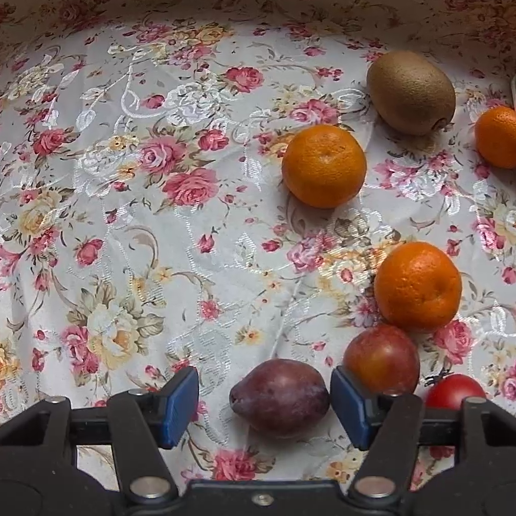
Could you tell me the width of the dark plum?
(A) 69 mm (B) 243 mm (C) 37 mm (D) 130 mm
(C) 37 mm
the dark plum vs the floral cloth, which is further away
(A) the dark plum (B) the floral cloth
(B) the floral cloth
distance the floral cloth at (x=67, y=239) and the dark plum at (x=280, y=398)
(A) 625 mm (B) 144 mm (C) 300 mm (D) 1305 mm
(B) 144 mm
